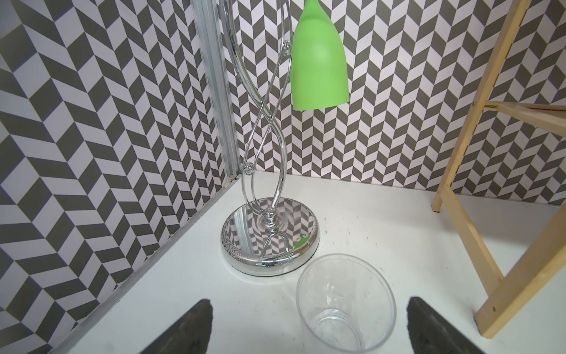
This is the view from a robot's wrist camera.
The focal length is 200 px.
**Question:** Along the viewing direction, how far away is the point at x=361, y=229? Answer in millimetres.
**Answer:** approx. 333 millimetres

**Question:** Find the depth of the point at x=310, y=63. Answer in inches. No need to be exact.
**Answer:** approx. 9 inches

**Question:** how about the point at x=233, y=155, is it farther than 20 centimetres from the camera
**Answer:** yes

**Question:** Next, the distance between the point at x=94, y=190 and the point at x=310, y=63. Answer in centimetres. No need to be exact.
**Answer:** approx. 31 centimetres

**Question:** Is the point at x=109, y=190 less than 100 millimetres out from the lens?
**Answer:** no

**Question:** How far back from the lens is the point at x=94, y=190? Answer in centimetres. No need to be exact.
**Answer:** approx. 25 centimetres

